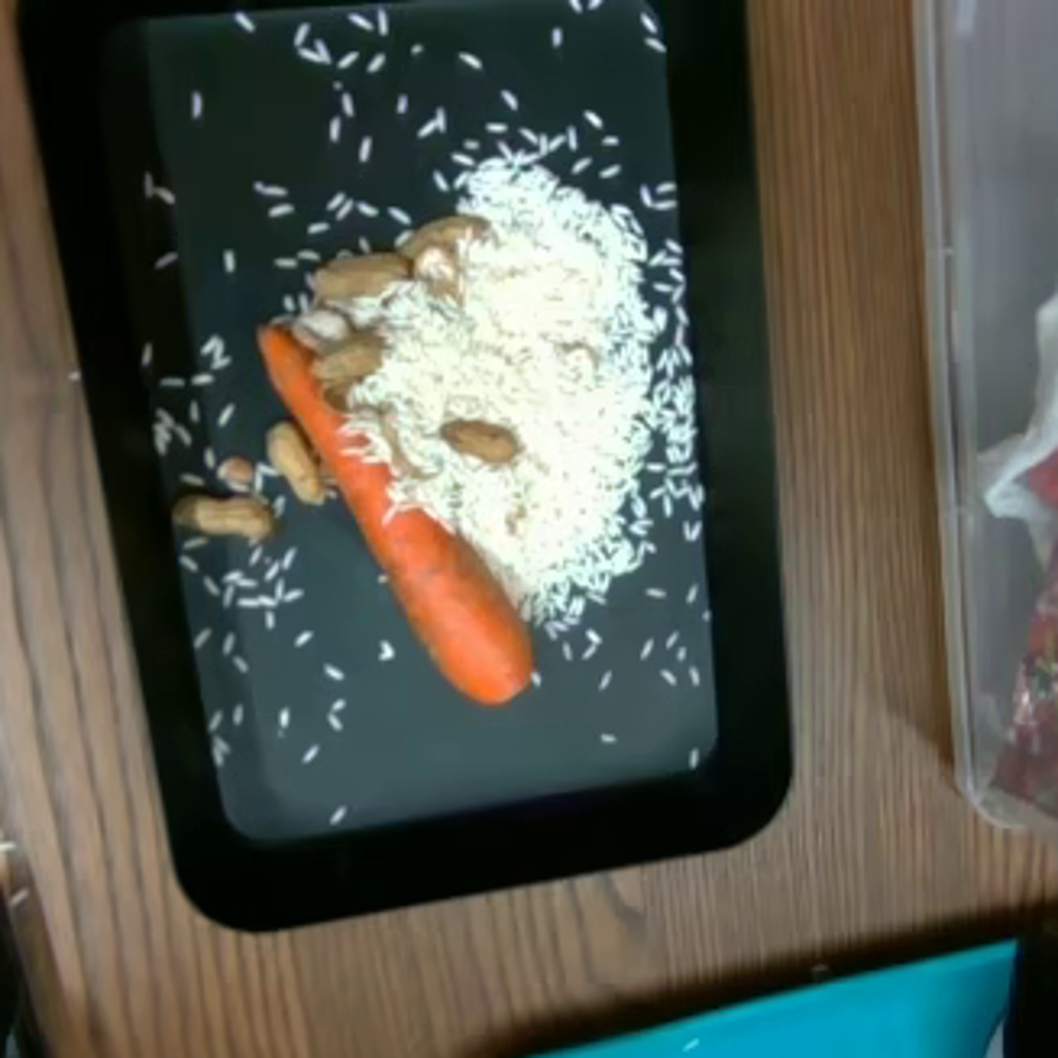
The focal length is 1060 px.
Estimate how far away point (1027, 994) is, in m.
0.093
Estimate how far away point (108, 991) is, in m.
0.339
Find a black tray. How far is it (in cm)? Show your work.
Position in the image: (457, 797)
Edges: (100, 468), (768, 424)
Size in pixels = sqrt((768 - 100)^2 + (468 - 424)^2) = 669 px
True size: about 20.5 cm
Depth = focal length * true size / size in pixels = 1060 * 20.5 / 669 = 32.5 cm
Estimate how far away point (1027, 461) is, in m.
0.323
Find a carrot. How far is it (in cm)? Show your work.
Position in the image: (464, 619)
Edges: (270, 327), (514, 693)
Size in pixels = sqrt((514 - 270)^2 + (693 - 327)^2) = 440 px
True size: about 12.8 cm
Depth = focal length * true size / size in pixels = 1060 * 12.8 / 440 = 30.8 cm
